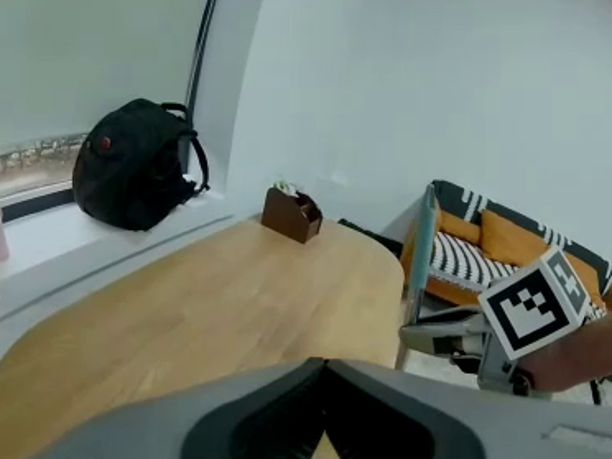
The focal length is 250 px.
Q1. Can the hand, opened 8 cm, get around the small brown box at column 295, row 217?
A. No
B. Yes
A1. A.

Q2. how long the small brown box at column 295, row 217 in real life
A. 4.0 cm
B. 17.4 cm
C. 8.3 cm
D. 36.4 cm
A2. B.

